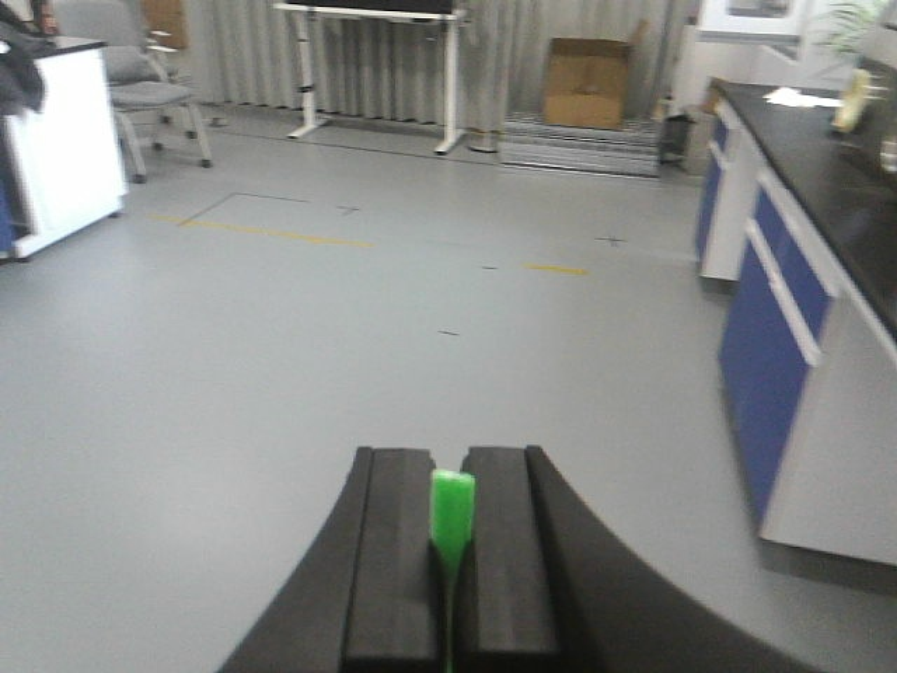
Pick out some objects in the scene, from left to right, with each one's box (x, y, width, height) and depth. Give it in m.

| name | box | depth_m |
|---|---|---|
| white standing desk | [0, 38, 126, 221] | 2.794 |
| gray metal step | [499, 114, 161, 63] | 4.319 |
| blue and white cabinet | [695, 101, 67, 179] | 2.512 |
| blue and white cabinet | [719, 167, 178, 398] | 1.310 |
| white paper | [764, 87, 78, 21] | 2.399 |

